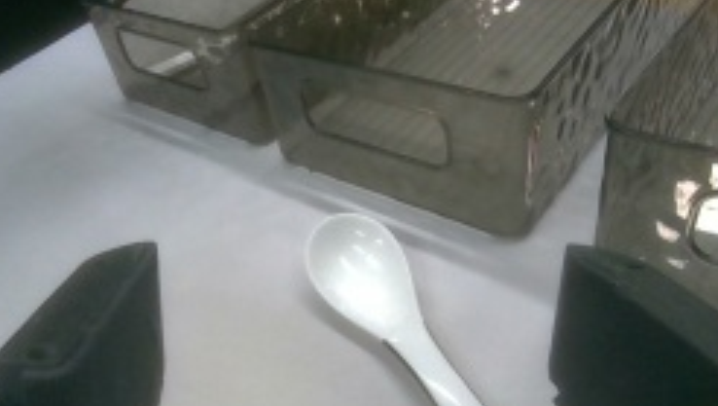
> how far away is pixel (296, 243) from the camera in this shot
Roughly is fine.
32 centimetres.
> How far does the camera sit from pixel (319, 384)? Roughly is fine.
25 centimetres.
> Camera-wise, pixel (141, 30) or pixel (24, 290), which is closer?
Pixel (24, 290).
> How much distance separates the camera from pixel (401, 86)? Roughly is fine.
27 centimetres.
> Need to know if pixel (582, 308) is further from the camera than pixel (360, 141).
No.
